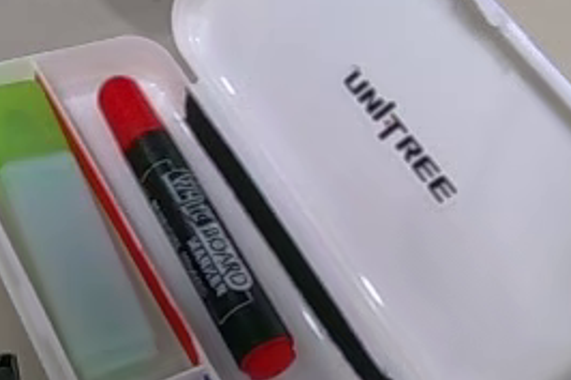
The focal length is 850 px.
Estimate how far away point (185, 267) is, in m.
0.272
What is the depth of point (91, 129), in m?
0.307
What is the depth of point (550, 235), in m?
0.230
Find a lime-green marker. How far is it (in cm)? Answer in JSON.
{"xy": [71, 256], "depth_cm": 26.2}
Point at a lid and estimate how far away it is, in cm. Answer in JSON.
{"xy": [488, 230], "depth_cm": 24.7}
